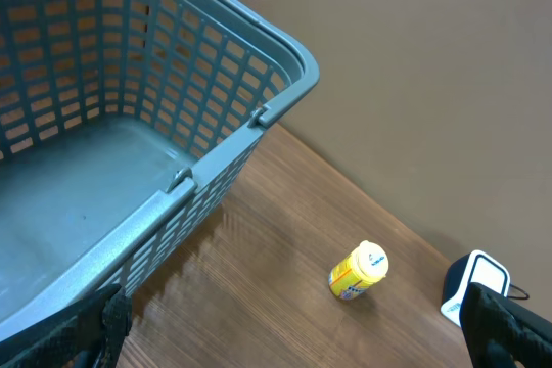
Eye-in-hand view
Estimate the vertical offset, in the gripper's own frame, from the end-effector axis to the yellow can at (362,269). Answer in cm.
down by 24.3 centimetres

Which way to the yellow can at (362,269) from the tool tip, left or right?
right

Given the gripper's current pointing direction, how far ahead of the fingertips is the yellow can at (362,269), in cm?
around 29.9 centimetres

